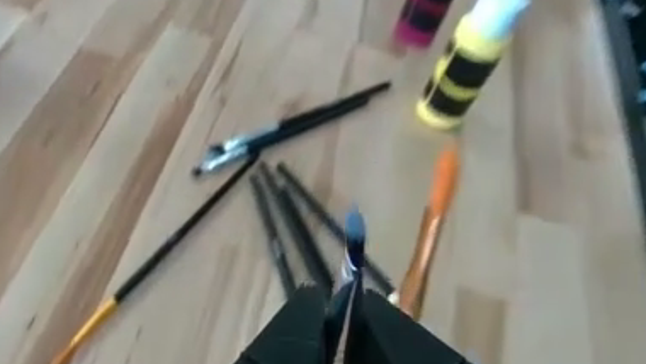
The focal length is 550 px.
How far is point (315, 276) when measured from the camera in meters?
0.296

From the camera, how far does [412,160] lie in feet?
1.220

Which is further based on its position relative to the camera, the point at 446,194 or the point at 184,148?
the point at 446,194

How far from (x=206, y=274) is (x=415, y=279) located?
0.384 ft

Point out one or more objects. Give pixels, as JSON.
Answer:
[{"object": "thin brush", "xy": [349, 273]}]

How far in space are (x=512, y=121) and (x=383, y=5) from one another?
0.480ft

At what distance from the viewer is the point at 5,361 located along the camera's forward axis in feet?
0.755

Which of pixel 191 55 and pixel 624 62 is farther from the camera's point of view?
pixel 624 62

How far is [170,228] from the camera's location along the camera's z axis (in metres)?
0.294

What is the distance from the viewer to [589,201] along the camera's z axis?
1.283 ft

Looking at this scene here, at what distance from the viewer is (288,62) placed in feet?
1.321

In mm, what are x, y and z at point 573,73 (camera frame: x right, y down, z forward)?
(208, -89, 483)

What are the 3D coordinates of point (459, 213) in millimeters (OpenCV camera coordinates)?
(85, 20, 354)

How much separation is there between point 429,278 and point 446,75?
133 mm

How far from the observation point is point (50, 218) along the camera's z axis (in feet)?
0.915

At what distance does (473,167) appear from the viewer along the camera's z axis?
38.3 cm

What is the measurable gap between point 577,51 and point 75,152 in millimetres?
423

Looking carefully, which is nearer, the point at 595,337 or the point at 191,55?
the point at 595,337
